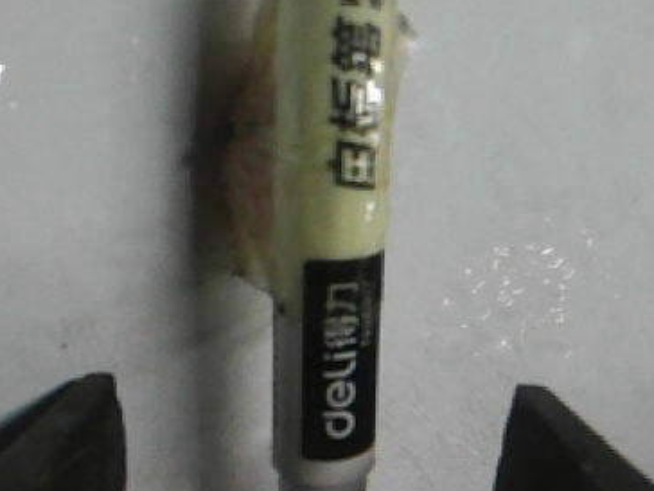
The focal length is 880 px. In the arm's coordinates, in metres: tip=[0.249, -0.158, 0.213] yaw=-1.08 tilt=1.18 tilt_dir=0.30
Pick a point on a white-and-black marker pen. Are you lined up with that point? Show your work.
White-and-black marker pen: at (335, 249)
Where the gripper would land if lowered straight down: (303, 452)
Offset right in the picture ≈ -0.006 m (measured parallel to the ground, though from here the point appears right of the landing spot)
Offset up in the picture ≈ 0.017 m
Picture right, in the arm's axes = (cos(yaw), sin(yaw)) = (cos(-1.08), sin(-1.08)) = (0.471, -0.882)
Picture up, in the arm's axes = (-sin(yaw), cos(yaw)) = (0.882, 0.471)
Move = offset right × picture right + offset up × picture up = -0.006 × (0.471, -0.882) + 0.017 × (0.882, 0.471) = (0.012, 0.013) m
Goal = tip + move = (0.249, -0.158) + (0.012, 0.013) = (0.261, -0.145) m
Distance to move = √(0.012² + 0.013²) = 0.018 m
Lined up (within 0.02 m)? 0.018 < 0.02, so yes
